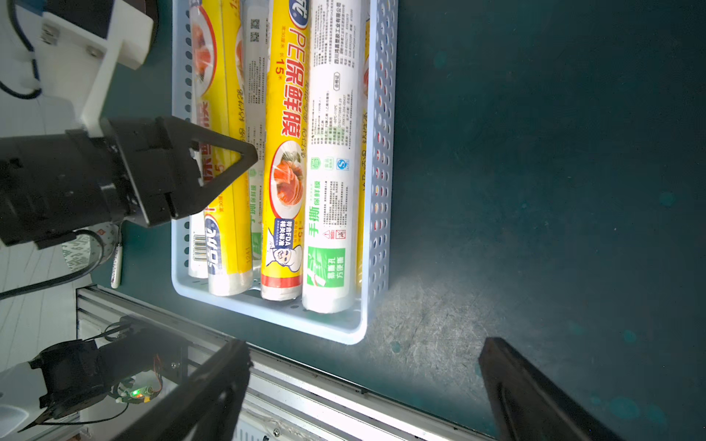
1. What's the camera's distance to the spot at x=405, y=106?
26.3 cm.
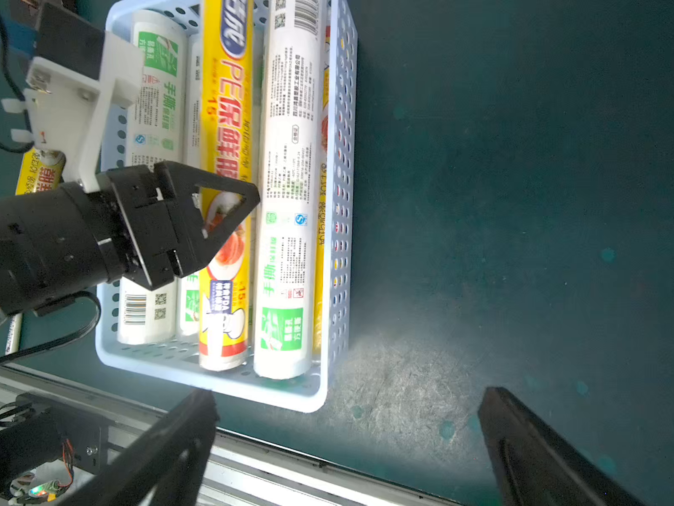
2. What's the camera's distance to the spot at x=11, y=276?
14.5 cm.
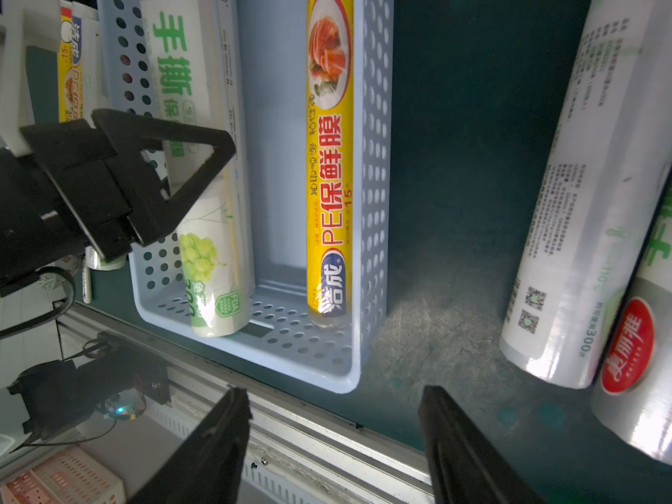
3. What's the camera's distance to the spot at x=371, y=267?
19.5 cm.
